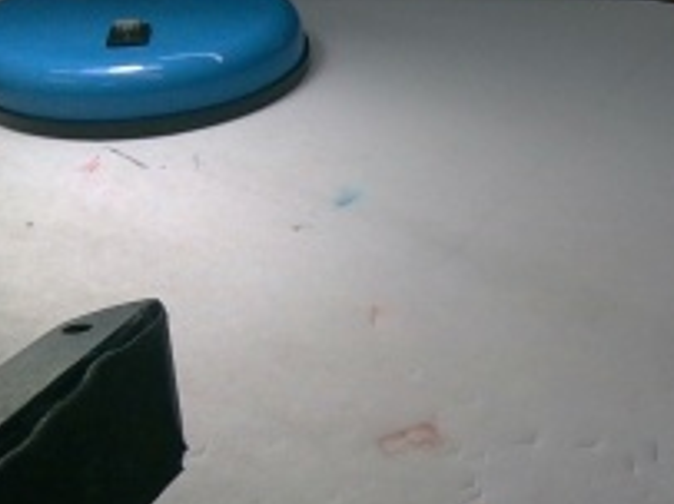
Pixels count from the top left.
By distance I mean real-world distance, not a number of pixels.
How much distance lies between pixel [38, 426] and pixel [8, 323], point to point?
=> ~15.0 cm
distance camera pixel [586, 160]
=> ~25.8 cm
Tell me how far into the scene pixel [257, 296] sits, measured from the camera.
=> ~20.8 cm
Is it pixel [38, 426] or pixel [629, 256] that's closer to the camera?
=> pixel [38, 426]
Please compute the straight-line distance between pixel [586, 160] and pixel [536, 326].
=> ~9.6 cm
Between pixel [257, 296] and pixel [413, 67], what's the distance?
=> ~16.8 cm
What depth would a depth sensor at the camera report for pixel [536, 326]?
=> ~18.8 cm
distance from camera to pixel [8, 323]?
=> ~20.8 cm
